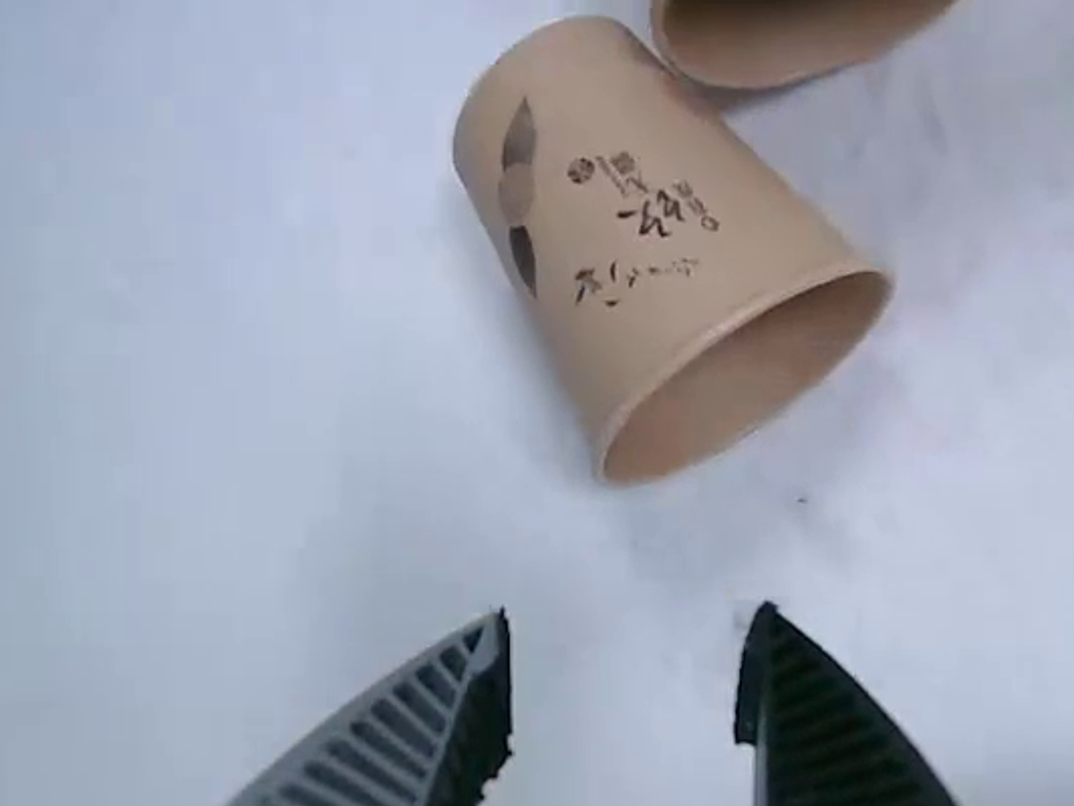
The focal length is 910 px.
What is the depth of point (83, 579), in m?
0.38
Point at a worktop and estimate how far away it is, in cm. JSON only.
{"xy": [162, 404], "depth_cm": 34.4}
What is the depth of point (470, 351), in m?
0.27
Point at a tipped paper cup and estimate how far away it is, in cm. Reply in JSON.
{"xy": [665, 254], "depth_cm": 17.0}
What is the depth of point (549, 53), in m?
0.19
